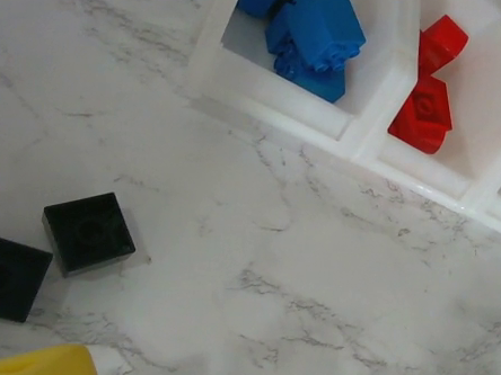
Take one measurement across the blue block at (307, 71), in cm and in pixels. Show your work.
Real size ≈ 5.4 cm
Endpoints: (277, 55), (344, 91)
Size in the image = √((344 − 277)² + (91 − 55)²) = 76 px
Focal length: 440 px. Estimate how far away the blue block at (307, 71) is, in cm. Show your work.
Depth = focal length × real size / size in the image = 440 × 5.4 / 76 = 31.3 cm
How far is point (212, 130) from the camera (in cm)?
28.4
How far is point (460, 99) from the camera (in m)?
0.396
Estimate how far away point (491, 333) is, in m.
0.389
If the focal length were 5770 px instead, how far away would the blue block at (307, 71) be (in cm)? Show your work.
Depth = focal length × real size / size in the image = 5770 × 5.4 / 76 = 410.0 cm
